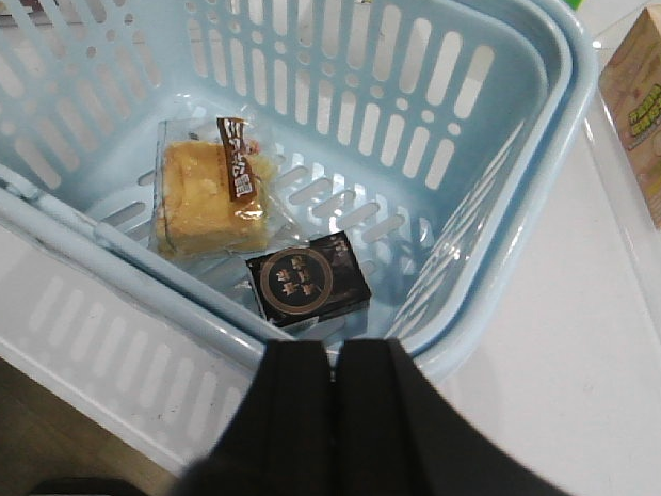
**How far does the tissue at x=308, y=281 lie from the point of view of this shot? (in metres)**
Around 0.352 m

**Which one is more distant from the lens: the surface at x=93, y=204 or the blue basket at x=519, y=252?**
The surface at x=93, y=204

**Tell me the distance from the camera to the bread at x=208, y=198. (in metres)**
Around 0.356 m

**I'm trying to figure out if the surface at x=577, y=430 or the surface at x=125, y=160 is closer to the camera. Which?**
The surface at x=577, y=430

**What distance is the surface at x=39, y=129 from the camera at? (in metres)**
Around 0.342 m

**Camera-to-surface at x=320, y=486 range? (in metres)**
Around 0.072 m

